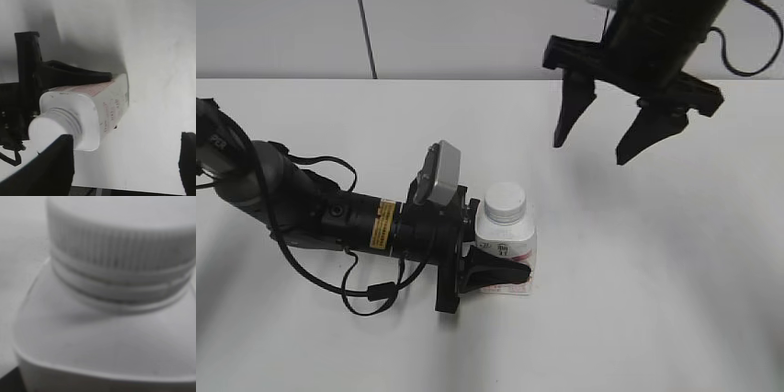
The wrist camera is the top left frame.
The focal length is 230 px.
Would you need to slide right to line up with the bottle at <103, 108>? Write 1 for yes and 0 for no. 0
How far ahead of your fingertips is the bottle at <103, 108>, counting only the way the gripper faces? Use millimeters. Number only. 91
